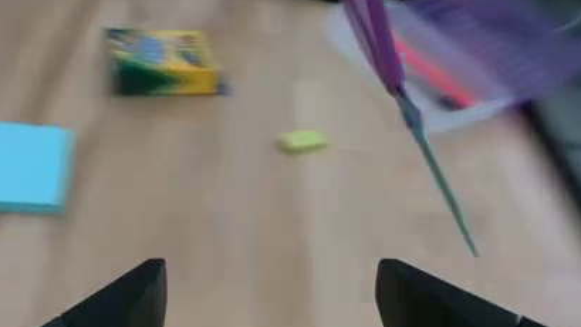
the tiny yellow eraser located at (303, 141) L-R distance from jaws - 63 millimeters to the right
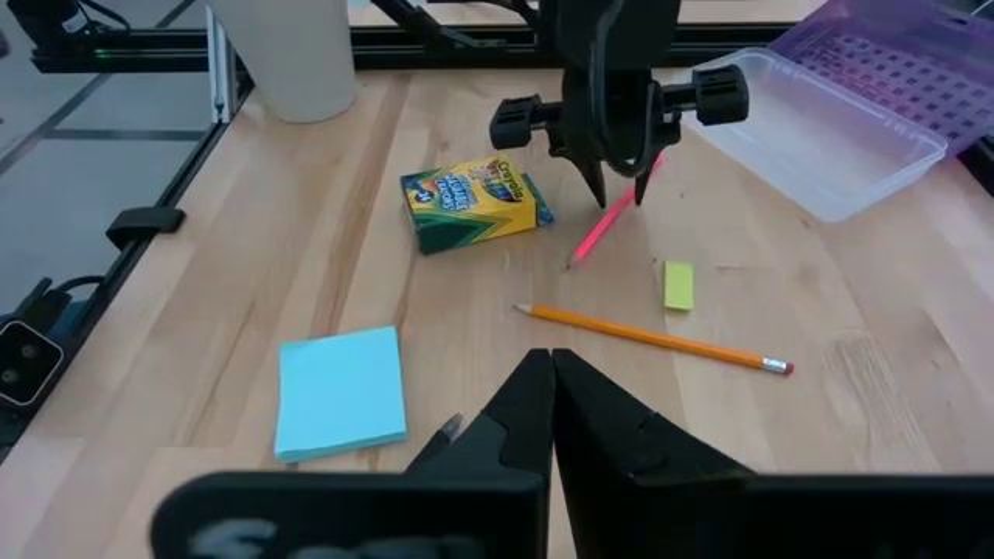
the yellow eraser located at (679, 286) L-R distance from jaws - 121 millimeters to the right
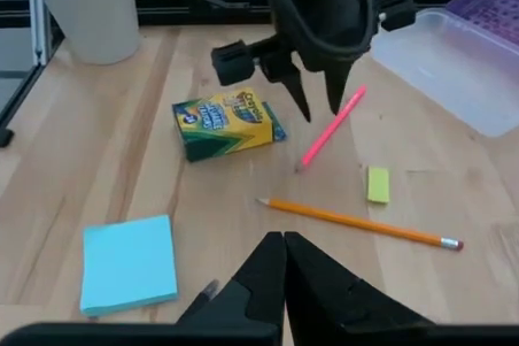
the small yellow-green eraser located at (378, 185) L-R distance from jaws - 121 millimeters to the right
